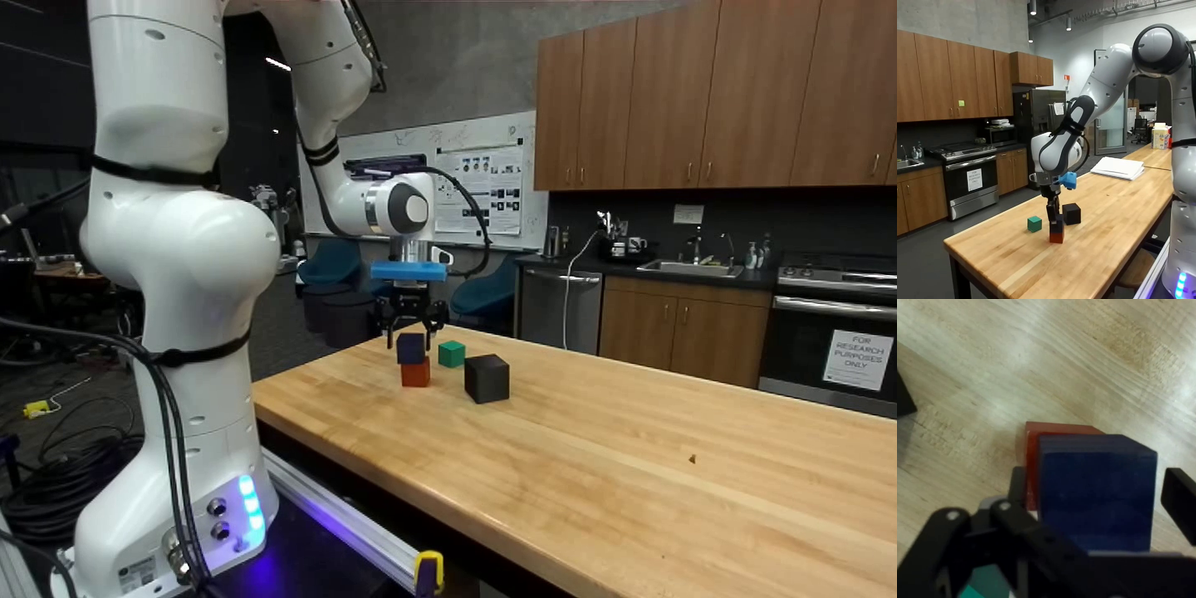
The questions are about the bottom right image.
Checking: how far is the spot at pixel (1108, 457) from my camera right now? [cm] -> 13.7cm.
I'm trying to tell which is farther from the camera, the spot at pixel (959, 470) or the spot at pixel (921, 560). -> The spot at pixel (959, 470).
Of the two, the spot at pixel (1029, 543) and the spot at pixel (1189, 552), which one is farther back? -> The spot at pixel (1189, 552).
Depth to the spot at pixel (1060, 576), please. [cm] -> 7.7cm.
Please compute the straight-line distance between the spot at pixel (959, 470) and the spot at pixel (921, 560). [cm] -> 15.6cm.
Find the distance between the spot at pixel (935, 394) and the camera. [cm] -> 22.7cm.
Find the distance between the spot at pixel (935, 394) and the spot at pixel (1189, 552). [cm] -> 24.8cm.
